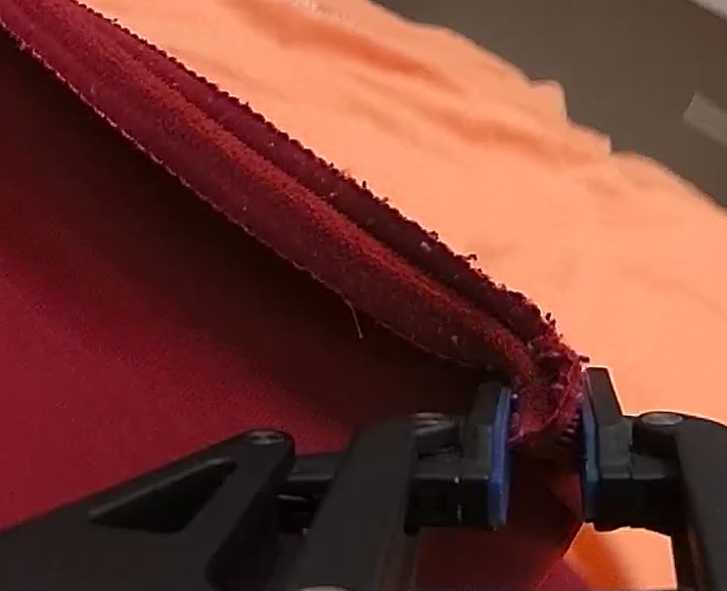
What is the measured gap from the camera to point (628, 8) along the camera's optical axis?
198.1cm

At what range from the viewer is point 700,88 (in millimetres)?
1951

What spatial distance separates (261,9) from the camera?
498 millimetres

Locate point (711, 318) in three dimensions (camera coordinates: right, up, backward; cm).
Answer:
(16.7, -1.4, -34.2)

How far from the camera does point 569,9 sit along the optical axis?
2.06 metres

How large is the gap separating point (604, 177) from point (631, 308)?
7.84 inches

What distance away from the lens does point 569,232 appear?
0.38 meters

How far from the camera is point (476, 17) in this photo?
2.20 metres

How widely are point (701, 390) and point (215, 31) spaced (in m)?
0.34

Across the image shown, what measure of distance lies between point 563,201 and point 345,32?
0.651 feet

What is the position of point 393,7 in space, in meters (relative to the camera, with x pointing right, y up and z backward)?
(0.071, 0.912, -2.309)

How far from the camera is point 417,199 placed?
1.108 feet

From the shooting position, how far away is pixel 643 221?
0.45 meters

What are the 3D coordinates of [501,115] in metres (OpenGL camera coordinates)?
(0.092, 0.123, -0.501)

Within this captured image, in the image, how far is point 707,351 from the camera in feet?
1.01
